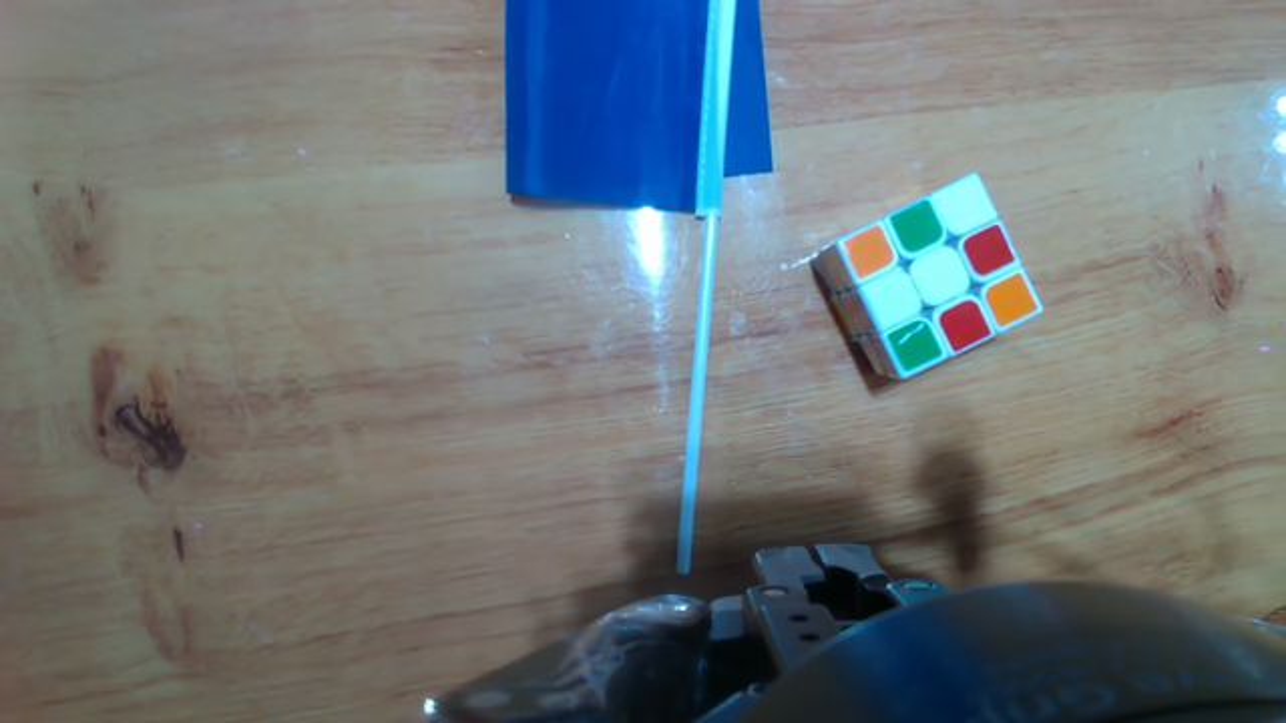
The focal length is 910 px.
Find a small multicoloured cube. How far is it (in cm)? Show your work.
Position in the image: (927, 280)
Edge pixels: (844, 324), (1010, 242)
Apparent size = √((1010 - 844)² + (324 - 242)²) = 185 px
Physical size ≈ 6.8 cm
Distance = focal length · physical size / apparent size = 910 · 6.8 / 185 = 33.4 cm
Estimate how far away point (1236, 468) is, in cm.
38.0
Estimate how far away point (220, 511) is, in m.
0.382
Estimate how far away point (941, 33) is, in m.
0.373
